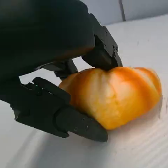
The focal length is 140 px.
Does the bread at <116, 96> fall at a range of less than 9 cm from the camera? Reply YES or NO.
NO
Does the surface at <107, 96> fall at a range of less than 20 cm from the camera? Reply YES or NO.
YES
Does the surface at <150, 10> fall at a range of less than 90 cm from the camera? Reply YES or NO.
YES
Does the surface at <140, 108> fall at a range of less than 6 cm from the camera? Reply YES or NO.
NO
Does the surface at <142, 122> fall at a range of less than 8 cm from the camera? Reply YES or NO.
NO
Does the surface at <22, 147> fall at a range of less than 30 cm from the camera? Reply YES or NO.
YES
Please report the distance between the lens and the surface at <128, 90>. Give it in centimetres. Number only.
11.6
